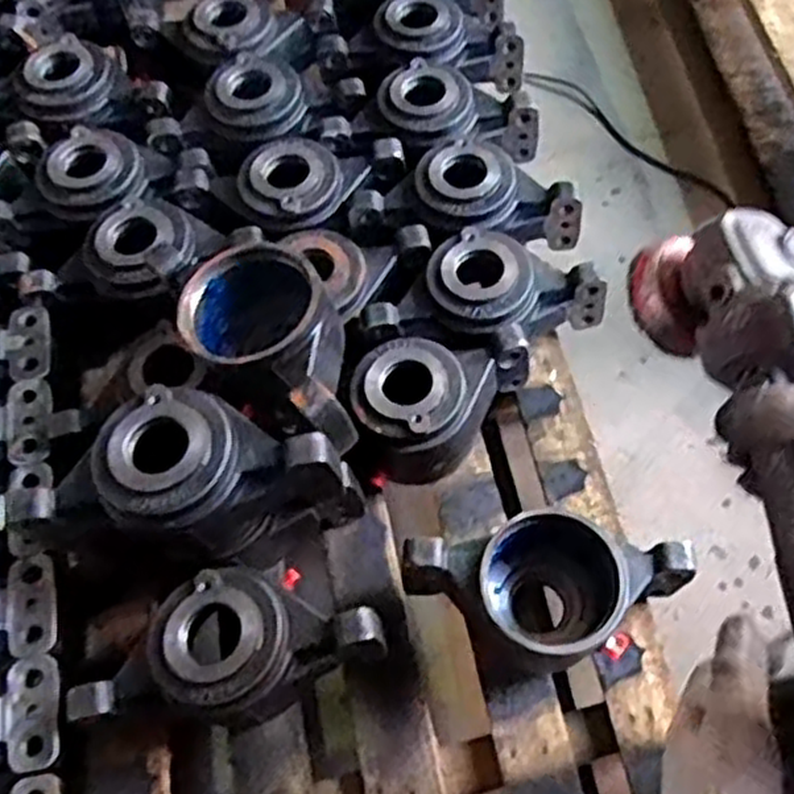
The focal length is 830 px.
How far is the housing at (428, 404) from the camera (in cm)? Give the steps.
Edges: (348, 382), (524, 382)
True size ≈ 16.1 cm
Size in pixels = 524 − 348 = 176 px
Distance = focal length × true size ÷ size in pixels = 830 × 16.1 ÷ 176 = 75.9 cm
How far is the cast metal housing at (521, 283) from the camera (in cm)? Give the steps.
Edges: (424, 281), (605, 282)
True size ≈ 17.5 cm
Size in pixels = √((605 − 424)² + (282 − 281)²) = 181 px
Distance = focal length × true size ÷ size in pixels = 830 × 17.5 ÷ 181 = 80.2 cm
